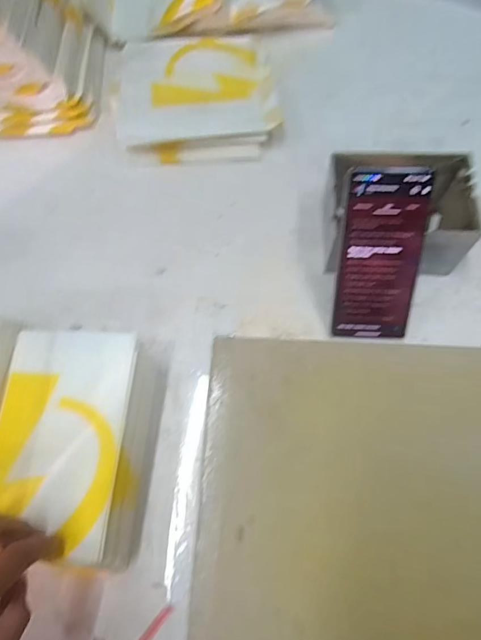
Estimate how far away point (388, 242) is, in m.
0.395
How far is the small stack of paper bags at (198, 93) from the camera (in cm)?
55.5
